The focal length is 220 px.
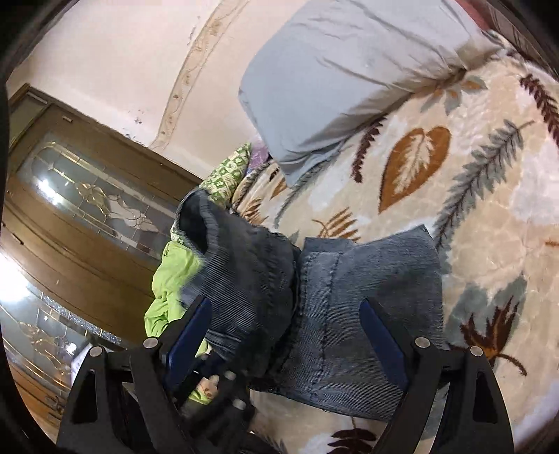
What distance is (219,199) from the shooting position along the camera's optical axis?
74.1cm

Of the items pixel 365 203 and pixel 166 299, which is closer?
pixel 365 203

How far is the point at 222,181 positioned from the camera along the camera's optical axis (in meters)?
0.746

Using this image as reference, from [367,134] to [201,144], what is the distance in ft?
3.084

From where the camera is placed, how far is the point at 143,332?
813mm

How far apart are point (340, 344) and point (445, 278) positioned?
0.124m

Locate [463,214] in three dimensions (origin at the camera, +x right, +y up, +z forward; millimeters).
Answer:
(195, 28, 173)

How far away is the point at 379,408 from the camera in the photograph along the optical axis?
0.131 meters

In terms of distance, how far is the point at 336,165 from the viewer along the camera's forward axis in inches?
16.32

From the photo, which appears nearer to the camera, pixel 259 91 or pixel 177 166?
pixel 259 91

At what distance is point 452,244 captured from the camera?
0.175m

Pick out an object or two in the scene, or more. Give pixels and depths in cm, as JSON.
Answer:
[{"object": "pants", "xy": [347, 314], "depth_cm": 18.8}]

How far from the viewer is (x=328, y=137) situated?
1.362 feet

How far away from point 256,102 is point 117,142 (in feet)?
3.135

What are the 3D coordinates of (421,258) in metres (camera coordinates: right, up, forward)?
(0.118, -0.015, 0.159)

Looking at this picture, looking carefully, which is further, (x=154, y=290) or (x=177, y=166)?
(x=177, y=166)

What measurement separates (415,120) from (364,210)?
19.3cm

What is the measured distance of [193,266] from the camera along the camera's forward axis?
66.4 centimetres
